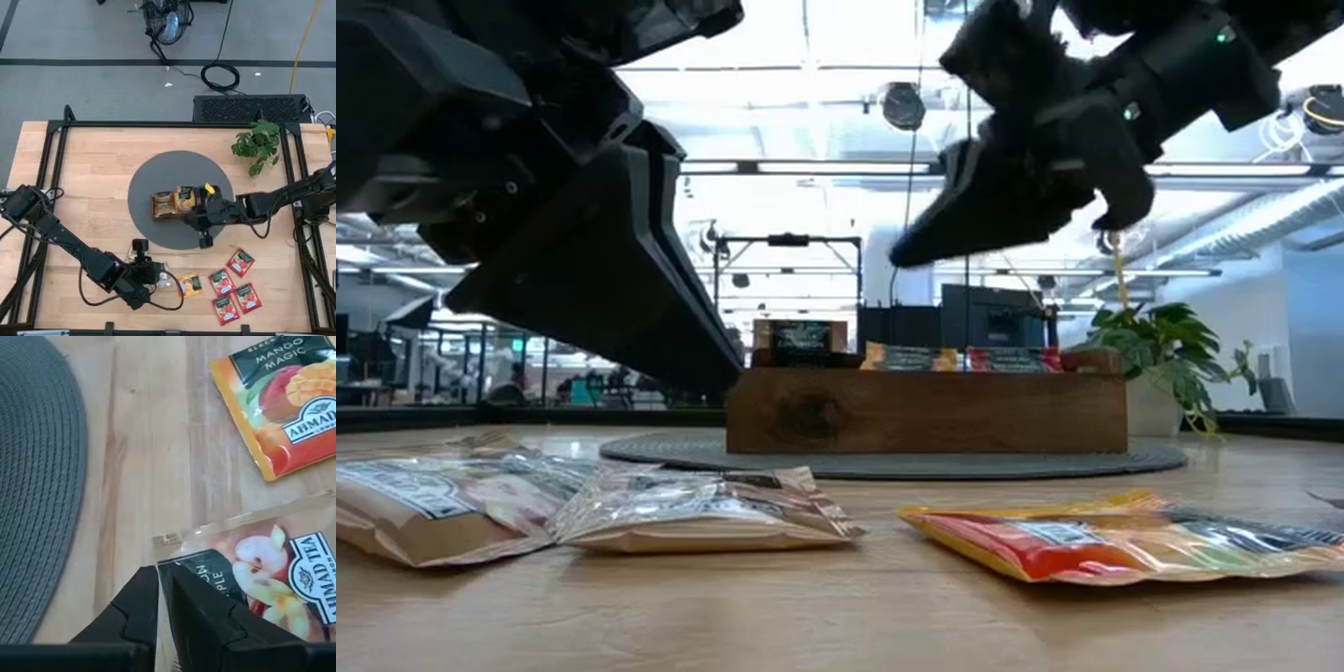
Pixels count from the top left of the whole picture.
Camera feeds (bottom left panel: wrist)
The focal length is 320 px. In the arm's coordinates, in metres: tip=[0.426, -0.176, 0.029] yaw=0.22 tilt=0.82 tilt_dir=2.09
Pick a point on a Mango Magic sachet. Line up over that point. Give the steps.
Mango Magic sachet: pixel (314, 401)
Where the gripper would land: (173, 587)
Offset right in the image ~ 0.067 m
Offset up in the image ~ 0.073 m
Image right, in the arm's axes = (cos(yaw), sin(yaw)) = (cos(0.22), sin(0.22)) = (0.976, 0.218)
Image up, in the arm's axes = (-sin(yaw), cos(yaw)) = (-0.218, 0.976)
Move = offset right * image right + offset up * image up = 0.067 * (0.976, 0.218) + 0.073 * (-0.218, 0.976) = (0.049, 0.086) m
Target = tip + move = (0.426, -0.176) + (0.049, 0.086) = (0.475, -0.090) m
Distance to move = sqrt(0.049**2 + 0.086**2) = 0.099 m
Already lined up (within 0.02 m)? 0.099 >= 0.02, so no
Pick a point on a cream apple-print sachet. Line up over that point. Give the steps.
Cream apple-print sachet: pixel (285, 573)
Where the gripper would land: (173, 587)
Offset right in the image ~ 0.042 m
Offset up in the image ~ 0.002 m
Image right, in the arm's axes = (cos(yaw), sin(yaw)) = (cos(0.22), sin(0.22)) = (0.976, 0.218)
Image up, in the arm's axes = (-sin(yaw), cos(yaw)) = (-0.218, 0.976)
Move = offset right * image right + offset up * image up = 0.042 * (0.976, 0.218) + 0.002 * (-0.218, 0.976) = (0.041, 0.011) m
Target = tip + move = (0.426, -0.176) + (0.041, 0.011) = (0.467, -0.165) m
Distance to move = sqrt(0.041**2 + 0.011**2) = 0.042 m
Already lined up (within 0.02 m)? 0.042 >= 0.02, so no
